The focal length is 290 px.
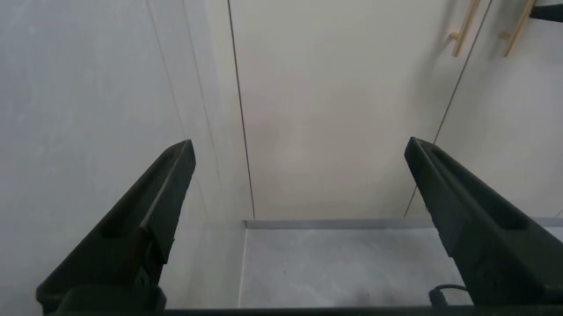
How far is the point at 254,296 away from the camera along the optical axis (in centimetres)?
71.2

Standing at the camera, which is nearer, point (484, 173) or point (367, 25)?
point (367, 25)

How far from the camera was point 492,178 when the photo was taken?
63.6 centimetres

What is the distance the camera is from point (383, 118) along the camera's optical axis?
533 mm

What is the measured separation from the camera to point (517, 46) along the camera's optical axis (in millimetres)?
450

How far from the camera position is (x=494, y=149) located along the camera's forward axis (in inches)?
22.98

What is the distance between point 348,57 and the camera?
0.458 metres

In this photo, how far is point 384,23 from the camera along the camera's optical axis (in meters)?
0.425

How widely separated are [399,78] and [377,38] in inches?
3.26

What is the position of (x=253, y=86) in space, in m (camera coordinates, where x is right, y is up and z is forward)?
(-0.046, 0.128, 0.494)

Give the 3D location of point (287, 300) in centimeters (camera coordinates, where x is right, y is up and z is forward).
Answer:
(1.7, -34.7, 70.6)

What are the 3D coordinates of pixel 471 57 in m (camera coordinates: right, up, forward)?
(0.307, 0.167, 0.458)

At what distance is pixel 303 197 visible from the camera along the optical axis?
2.214 ft

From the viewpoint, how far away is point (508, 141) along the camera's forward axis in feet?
1.874

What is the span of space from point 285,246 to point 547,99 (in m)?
0.654

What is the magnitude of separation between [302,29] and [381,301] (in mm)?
655

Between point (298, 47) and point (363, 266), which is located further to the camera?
point (363, 266)

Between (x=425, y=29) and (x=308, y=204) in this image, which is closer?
(x=425, y=29)

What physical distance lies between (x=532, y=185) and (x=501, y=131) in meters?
0.214

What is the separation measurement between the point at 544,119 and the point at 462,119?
16.3cm

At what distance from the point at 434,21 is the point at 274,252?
63.5 cm
